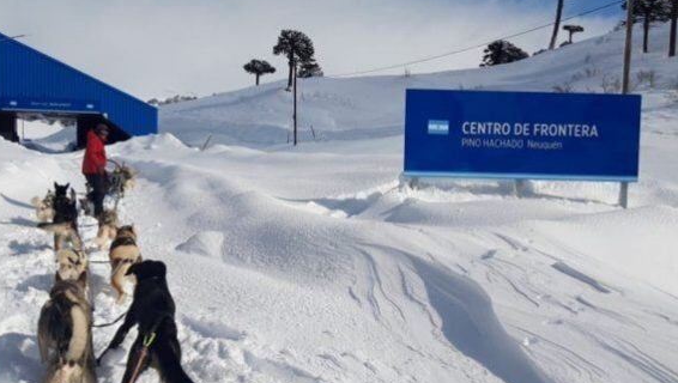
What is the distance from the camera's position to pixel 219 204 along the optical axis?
9697 mm

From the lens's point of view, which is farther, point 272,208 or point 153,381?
point 272,208

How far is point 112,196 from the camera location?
11.0m

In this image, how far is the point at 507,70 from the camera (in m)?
56.8

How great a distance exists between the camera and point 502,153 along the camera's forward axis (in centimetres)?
1058

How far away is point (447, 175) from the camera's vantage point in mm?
10569

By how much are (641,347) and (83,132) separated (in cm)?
3671

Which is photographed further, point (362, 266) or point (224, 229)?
point (224, 229)

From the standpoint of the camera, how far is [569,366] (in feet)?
14.4

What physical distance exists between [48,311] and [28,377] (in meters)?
0.49

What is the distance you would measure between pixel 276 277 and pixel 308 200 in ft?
14.4

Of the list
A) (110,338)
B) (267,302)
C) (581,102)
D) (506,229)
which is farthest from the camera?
(581,102)

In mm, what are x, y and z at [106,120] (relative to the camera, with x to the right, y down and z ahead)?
(-13673, -4182, 35658)

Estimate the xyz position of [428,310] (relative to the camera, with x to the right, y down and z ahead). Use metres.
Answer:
(0.82, 1.10, 5.62)

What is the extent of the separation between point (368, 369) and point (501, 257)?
8.78 feet

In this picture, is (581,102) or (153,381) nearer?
(153,381)

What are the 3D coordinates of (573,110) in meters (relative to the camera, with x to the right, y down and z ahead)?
(4.03, -1.39, 10.51)

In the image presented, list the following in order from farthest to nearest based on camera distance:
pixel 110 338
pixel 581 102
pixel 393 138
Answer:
pixel 393 138
pixel 581 102
pixel 110 338

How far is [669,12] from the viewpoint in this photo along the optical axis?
48748 mm

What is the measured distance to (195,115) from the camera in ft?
165

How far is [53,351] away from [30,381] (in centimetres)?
38

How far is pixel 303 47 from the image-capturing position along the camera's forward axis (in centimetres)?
5424

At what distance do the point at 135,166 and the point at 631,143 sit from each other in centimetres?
1263
